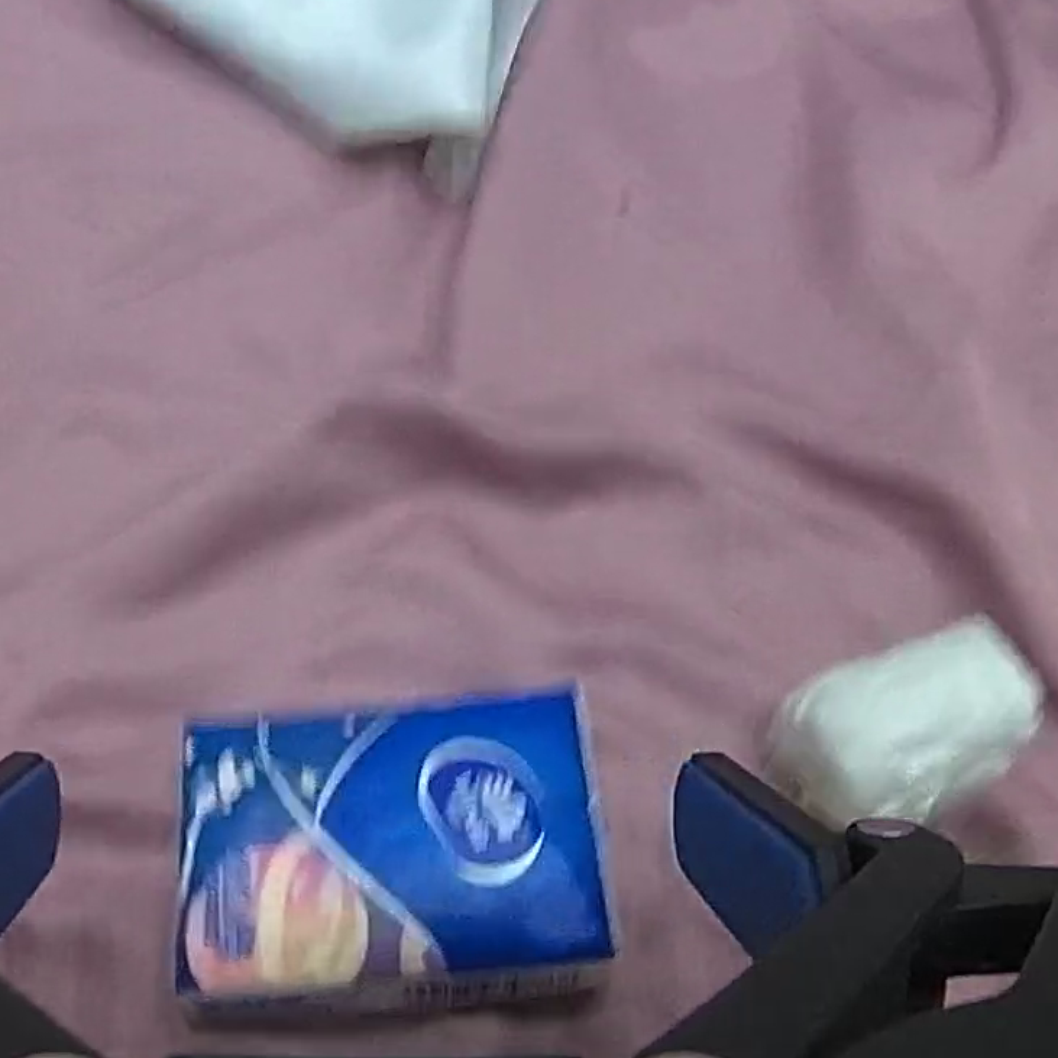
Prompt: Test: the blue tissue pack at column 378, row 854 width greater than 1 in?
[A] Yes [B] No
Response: [A]

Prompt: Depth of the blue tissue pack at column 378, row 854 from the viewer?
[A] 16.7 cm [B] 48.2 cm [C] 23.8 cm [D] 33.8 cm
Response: [A]

